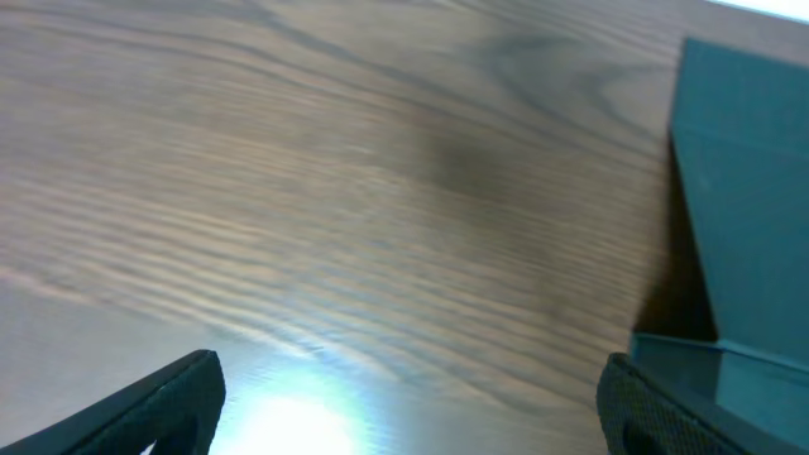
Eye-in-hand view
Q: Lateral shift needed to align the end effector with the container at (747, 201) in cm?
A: Probably 23.5 cm right.
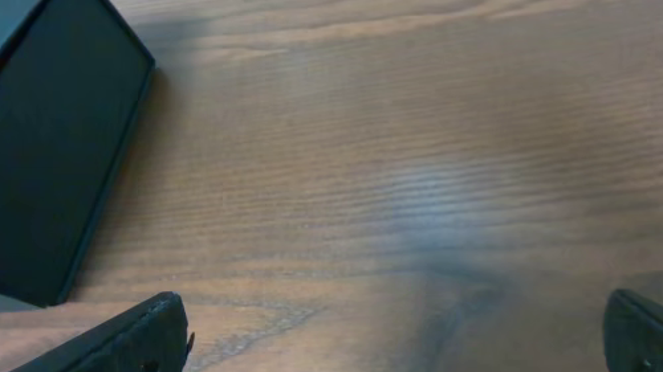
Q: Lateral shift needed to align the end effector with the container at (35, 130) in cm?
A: Probably 17.6 cm left.
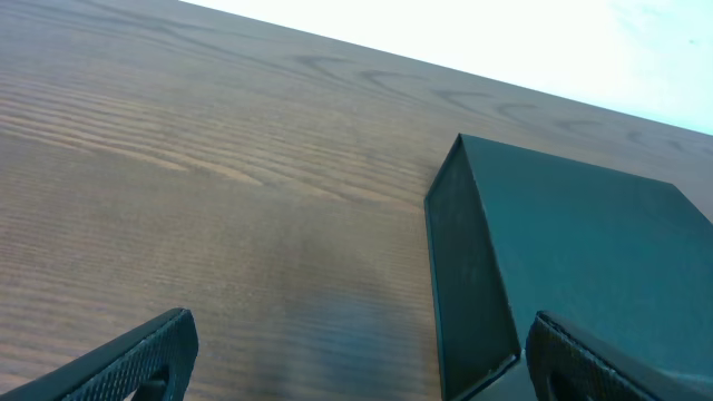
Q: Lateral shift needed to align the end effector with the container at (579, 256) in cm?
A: Probably 13.2 cm right.
